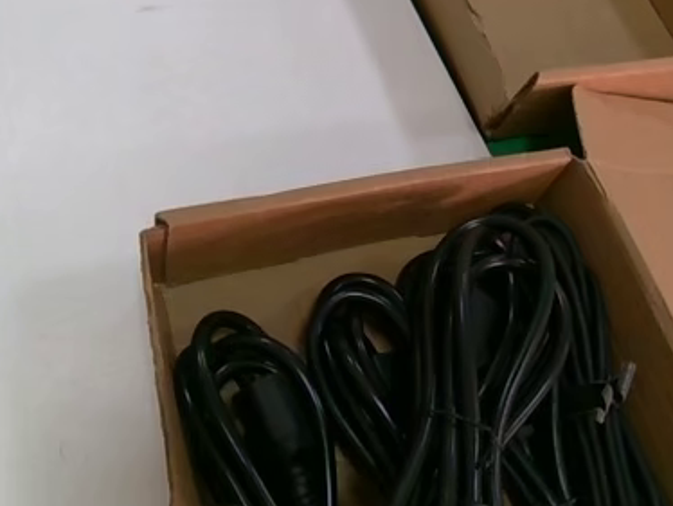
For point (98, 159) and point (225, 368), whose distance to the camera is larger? point (98, 159)
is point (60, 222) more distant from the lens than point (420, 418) yep
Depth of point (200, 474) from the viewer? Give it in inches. 9.6
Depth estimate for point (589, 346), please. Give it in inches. 10.9
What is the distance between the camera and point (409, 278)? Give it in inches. 11.7
